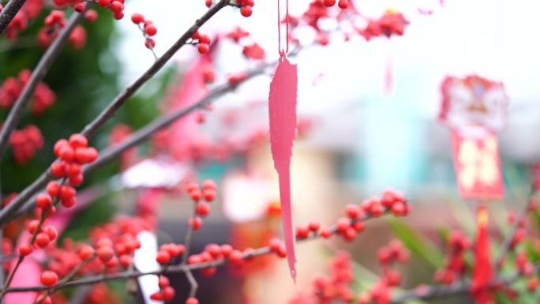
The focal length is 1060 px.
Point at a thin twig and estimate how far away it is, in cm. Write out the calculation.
Position in the image: (513, 231)
Edges: (496, 271), (534, 189)
Size in pixels = √((534 - 496)² + (271 - 189)²) = 90 px
Actual size ≈ 10.6 cm
Distance = focal length · actual size / size in pixels = 1060 · 10.6 / 90 = 124.8 cm
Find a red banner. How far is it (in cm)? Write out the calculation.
Position in the image: (478, 165)
Edges: (468, 133), (486, 199)
Size in pixels = √((486 - 468)² + (199 - 133)²) = 68 px
Actual size ≈ 8.0 cm
Distance = focal length · actual size / size in pixels = 1060 · 8.0 / 68 = 124.7 cm
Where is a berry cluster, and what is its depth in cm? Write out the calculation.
Position in the image: (358, 216)
Edges: (297, 238), (405, 199)
Size in pixels = √((405 - 297)² + (238 - 199)²) = 115 px
Actual size ≈ 10.1 cm
Distance = focal length · actual size / size in pixels = 1060 · 10.1 / 115 = 93.1 cm
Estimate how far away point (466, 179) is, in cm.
121.8
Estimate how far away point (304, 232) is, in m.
0.899
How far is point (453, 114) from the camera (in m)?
1.244
